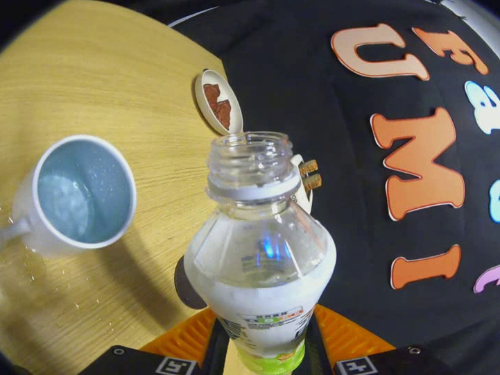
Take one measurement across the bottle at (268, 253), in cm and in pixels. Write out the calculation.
Actual span ≈ 5.8 cm
Endpoints: (194, 235), (333, 269)
Apparent span = √((333 - 194)² + (269 - 235)²) = 143 px
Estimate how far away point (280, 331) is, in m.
0.09
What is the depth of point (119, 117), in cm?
25.2
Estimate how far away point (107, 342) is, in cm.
16.0
